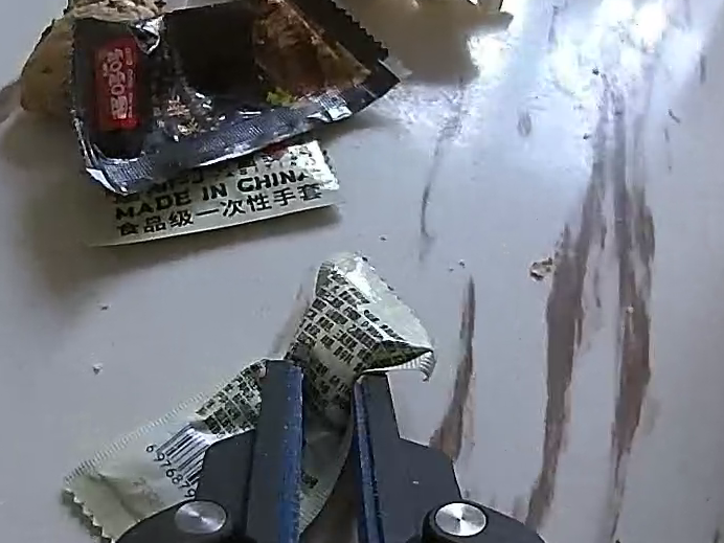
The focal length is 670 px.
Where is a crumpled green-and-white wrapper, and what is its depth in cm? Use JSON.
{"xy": [364, 325], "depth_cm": 13.3}
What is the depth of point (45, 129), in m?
0.191
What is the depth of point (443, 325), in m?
0.159
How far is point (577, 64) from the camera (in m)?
0.229
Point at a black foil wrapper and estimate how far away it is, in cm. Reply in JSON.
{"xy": [205, 83], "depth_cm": 18.0}
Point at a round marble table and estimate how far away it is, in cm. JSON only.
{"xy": [687, 437], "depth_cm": 14.2}
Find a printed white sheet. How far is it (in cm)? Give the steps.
Location: (215, 204)
Endpoints: (109, 219), (332, 171)
Size in the image = √((332 − 109)² + (219 − 171)²) = 228 px
Actual size ≈ 6.1 cm
Distance = focal length × actual size / size in the image = 670 × 6.1 / 228 = 17.9 cm
